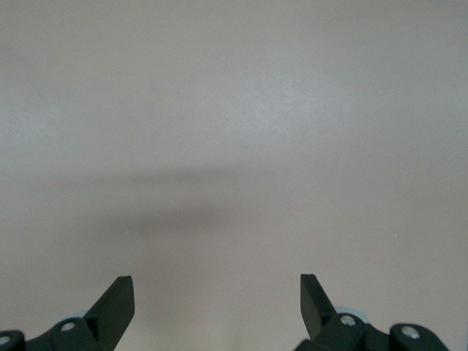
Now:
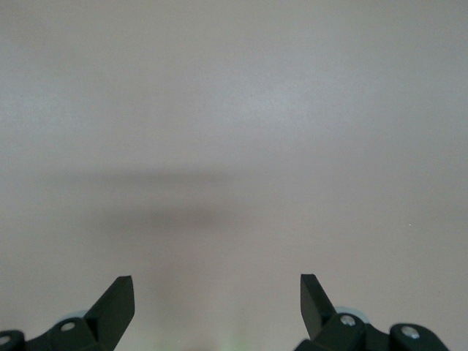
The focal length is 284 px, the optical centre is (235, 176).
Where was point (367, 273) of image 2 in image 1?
[357, 286]
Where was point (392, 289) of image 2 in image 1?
[382, 300]
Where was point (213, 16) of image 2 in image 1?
[193, 44]
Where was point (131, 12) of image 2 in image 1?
[112, 44]
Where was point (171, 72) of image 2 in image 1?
[154, 100]
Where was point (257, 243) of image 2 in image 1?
[247, 262]
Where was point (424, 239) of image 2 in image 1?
[410, 250]
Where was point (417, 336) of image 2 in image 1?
on the gripper
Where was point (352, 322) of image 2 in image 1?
on the gripper
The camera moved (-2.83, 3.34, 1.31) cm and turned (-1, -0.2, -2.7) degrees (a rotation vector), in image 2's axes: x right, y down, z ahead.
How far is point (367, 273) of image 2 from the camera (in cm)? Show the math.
Same point in image 1: (357, 286)
Lens distortion: small
Corrected for the turn = (357, 286) rotated by (1, 0.2, 2.7) degrees = (352, 286)
Parallax in x = 352 − 367 = -15 px
Pixels from centre = 352 − 235 = 117 px
Depth = (focal length × move right − pixels from centre × move ahead) ÷ parallax = (284 × (-2.83) − 117 × 1.31) ÷ (-15) = (-803.72 − 153.27) ÷ (-15) = -956.99 ÷ (-15) = 63.8 cm
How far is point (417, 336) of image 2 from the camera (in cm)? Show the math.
Same point in image 1: it moves with the camera, so can't triangulate
Estimated depth ≈ 9.2 cm
